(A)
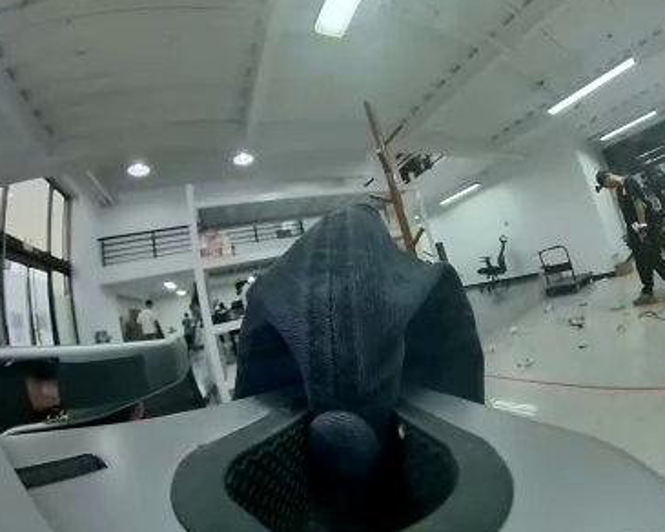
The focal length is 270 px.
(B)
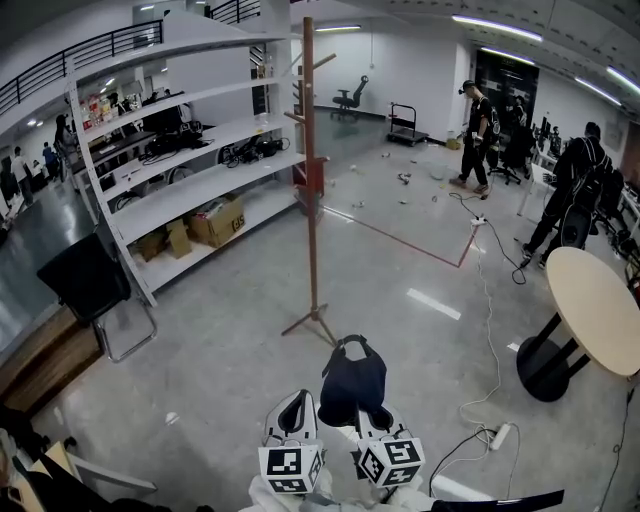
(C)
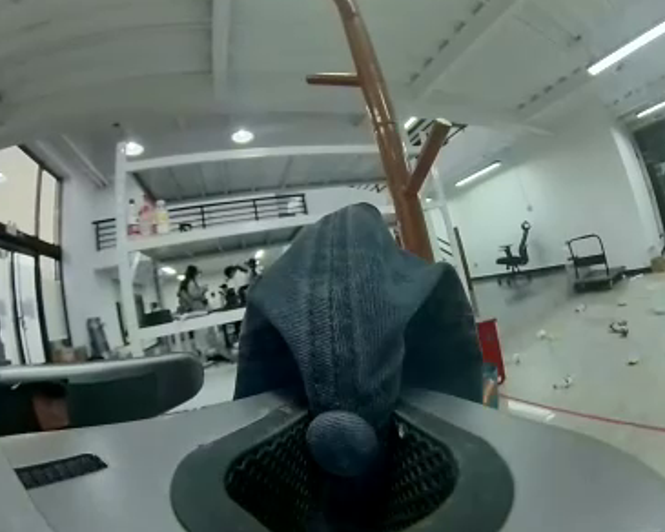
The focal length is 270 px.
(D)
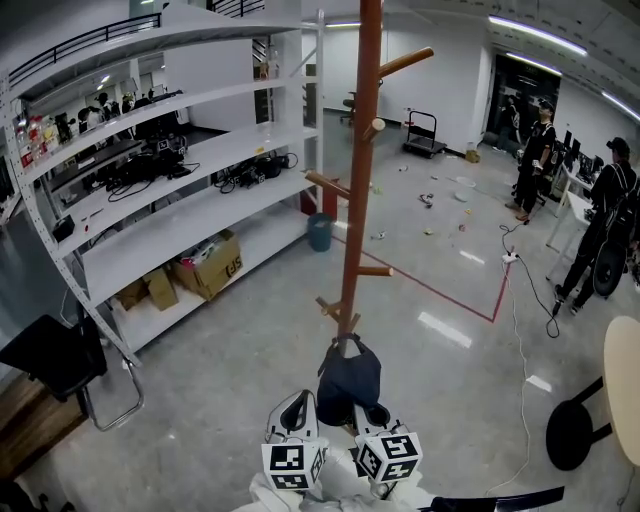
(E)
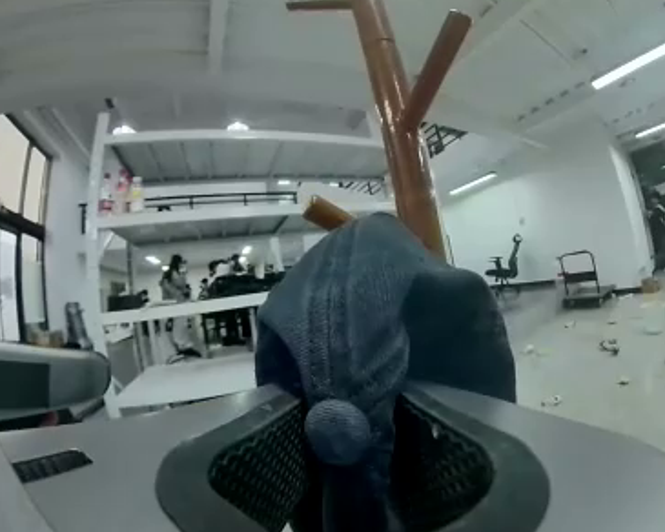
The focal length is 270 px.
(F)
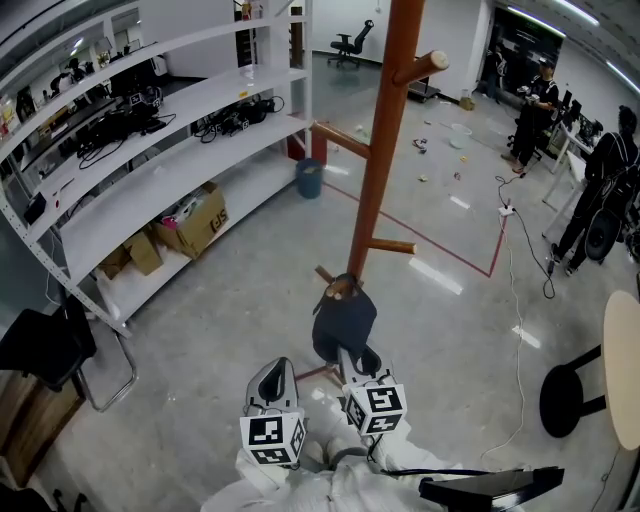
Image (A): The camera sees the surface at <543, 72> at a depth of 2.25 meters.
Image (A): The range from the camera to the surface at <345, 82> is 2.26 meters.
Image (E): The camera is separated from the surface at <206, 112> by 2.24 meters.
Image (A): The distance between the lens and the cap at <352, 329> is 0.09 meters.
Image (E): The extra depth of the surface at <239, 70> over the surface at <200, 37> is 0.35 meters.
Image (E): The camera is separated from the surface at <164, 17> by 1.27 meters.
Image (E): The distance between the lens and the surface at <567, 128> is 3.12 meters.
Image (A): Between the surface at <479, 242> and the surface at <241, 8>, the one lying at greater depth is the surface at <479, 242>.
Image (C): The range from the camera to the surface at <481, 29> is 1.59 meters.
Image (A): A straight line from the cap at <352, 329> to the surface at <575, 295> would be 4.98 meters long.
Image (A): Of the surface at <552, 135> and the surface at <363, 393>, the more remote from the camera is the surface at <552, 135>.
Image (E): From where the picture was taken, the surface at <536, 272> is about 4.10 meters away.
